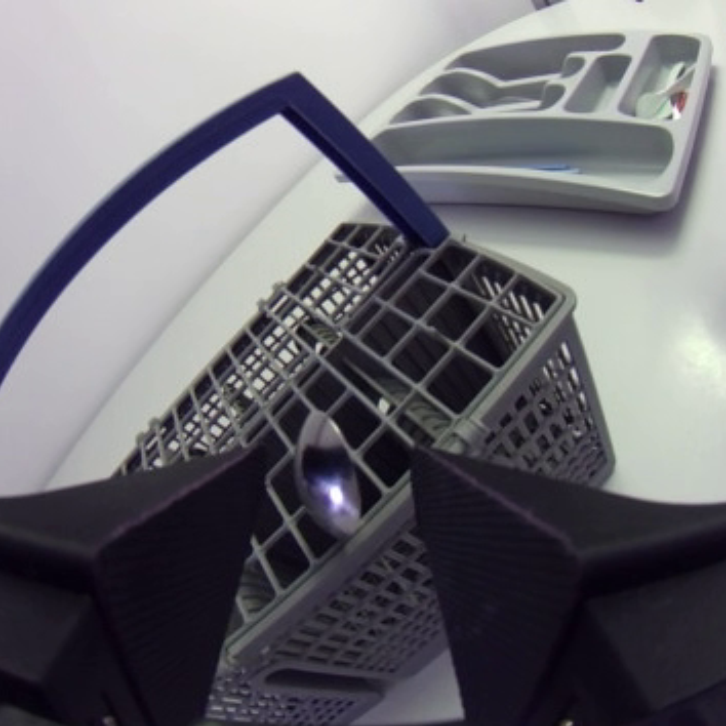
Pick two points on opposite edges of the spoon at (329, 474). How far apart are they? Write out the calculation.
Actual size ≈ 1.4 cm
Opposite edges: (298, 486), (352, 466)
Size in pixels = √((352 - 298)² + (486 - 466)²) = 58 px
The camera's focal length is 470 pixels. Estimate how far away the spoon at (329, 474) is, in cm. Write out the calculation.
Distance from the camera = focal length × actual size / size in pixels = 470 × 1.4 / 58 = 11.3 cm
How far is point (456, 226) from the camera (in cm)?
39.4
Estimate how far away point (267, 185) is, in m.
0.748
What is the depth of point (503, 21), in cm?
91.5
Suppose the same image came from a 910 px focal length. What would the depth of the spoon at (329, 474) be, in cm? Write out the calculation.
Distance from the camera = focal length × actual size / size in pixels = 910 × 1.4 / 58 = 22.0 cm
